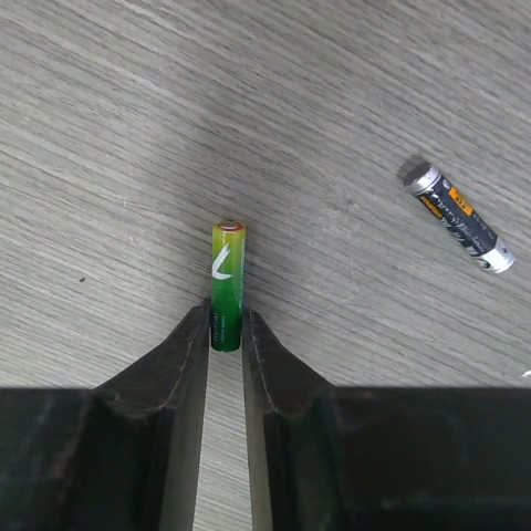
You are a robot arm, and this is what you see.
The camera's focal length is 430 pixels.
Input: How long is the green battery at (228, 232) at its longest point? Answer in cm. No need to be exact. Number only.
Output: 4
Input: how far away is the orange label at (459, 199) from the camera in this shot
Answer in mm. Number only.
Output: 127
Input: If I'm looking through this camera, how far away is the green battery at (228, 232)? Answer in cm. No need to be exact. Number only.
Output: 13
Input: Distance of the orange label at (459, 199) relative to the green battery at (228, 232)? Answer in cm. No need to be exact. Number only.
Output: 7
